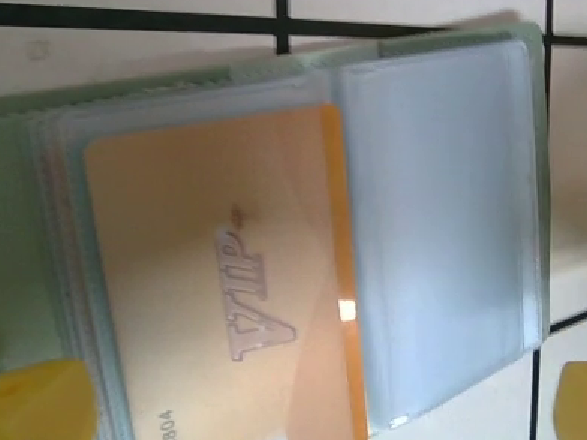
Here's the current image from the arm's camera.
gripper aim correction toward the pale tan credit card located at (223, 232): left 0.02 m, up 0.01 m
the pale tan credit card approach depth from the fingertips: 0.03 m
